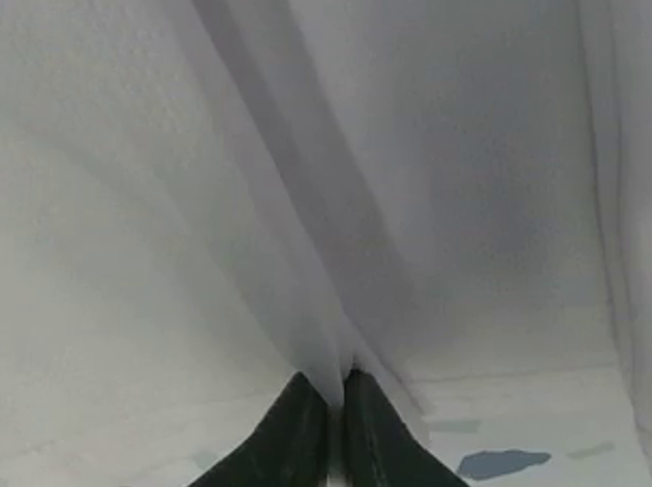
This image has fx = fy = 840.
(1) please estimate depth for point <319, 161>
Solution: About 11.8cm.
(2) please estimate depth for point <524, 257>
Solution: About 13.0cm.
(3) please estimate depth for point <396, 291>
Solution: About 13.9cm.
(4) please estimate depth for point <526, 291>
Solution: About 13.6cm.
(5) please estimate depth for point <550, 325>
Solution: About 14.3cm.
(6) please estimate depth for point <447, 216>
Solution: About 12.4cm.
